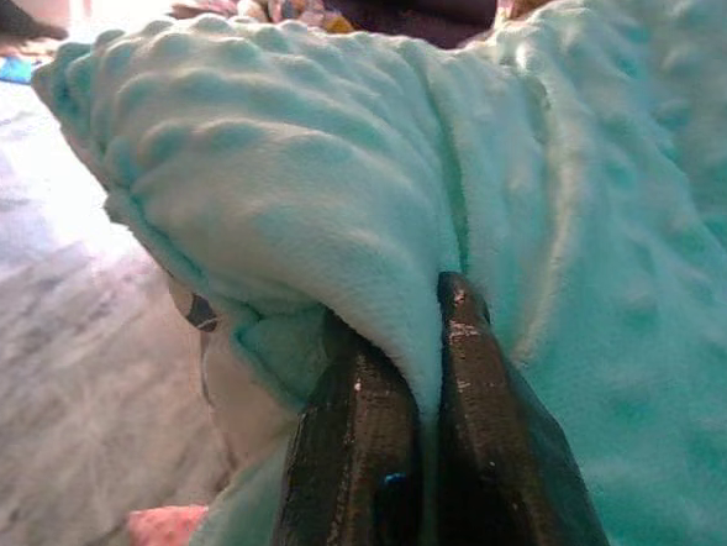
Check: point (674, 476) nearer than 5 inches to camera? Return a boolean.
True

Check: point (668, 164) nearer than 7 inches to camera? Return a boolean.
True

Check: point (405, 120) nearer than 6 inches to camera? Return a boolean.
True

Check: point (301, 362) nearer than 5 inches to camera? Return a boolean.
True

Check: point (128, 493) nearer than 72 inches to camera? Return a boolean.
True

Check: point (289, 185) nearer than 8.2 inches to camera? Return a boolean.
True

